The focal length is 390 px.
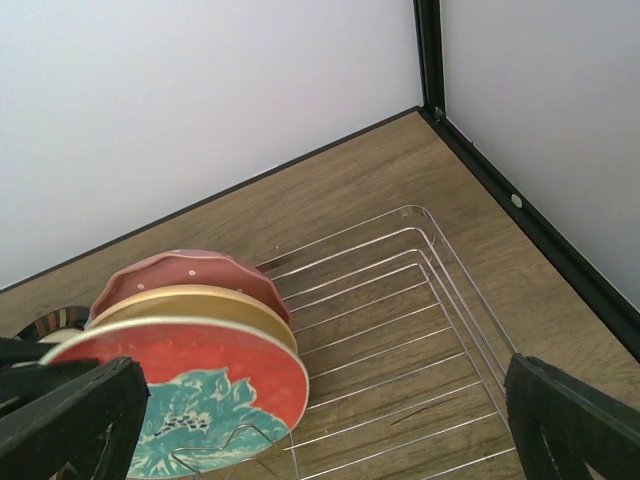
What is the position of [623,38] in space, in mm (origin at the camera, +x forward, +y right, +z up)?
(310, 244, 161)

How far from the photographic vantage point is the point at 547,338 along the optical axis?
0.391m

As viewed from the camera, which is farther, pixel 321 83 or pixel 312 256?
pixel 321 83

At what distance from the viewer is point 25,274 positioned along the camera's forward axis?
2.429 feet

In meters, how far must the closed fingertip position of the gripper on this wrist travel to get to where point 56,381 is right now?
0.237

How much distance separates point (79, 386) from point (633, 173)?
1.440ft

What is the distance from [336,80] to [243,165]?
0.719 ft

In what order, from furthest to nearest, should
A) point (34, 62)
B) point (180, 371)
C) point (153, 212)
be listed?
point (153, 212), point (34, 62), point (180, 371)

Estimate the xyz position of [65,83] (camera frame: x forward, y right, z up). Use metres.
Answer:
(0.534, -0.349, 0.217)

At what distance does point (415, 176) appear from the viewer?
582 mm

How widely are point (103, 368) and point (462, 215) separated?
0.495 metres

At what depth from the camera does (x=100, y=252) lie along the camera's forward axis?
2.302 ft

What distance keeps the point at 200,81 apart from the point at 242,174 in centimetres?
18.4

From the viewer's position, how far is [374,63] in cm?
64.0

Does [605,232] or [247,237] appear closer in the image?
[605,232]

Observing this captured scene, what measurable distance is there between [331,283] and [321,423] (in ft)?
0.562

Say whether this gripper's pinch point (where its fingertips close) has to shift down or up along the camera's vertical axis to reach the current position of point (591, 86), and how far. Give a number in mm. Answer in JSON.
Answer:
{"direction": "up", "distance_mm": 176}

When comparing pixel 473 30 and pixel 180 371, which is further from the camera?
pixel 473 30

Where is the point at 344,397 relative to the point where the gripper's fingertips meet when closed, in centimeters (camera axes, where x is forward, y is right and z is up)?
(32.2, 2.7, -13.4)

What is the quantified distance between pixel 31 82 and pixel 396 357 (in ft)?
1.940

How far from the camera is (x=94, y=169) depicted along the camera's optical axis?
632mm

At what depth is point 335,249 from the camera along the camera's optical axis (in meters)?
0.544

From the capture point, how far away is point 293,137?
69.5cm

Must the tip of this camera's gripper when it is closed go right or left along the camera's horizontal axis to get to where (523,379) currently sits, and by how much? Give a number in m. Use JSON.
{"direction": "right", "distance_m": 0.044}

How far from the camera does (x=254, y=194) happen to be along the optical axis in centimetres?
67.2

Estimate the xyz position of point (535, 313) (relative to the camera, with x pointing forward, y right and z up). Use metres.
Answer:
(0.410, 0.230, -0.078)

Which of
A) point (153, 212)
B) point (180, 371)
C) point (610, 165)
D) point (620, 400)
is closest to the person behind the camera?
point (180, 371)
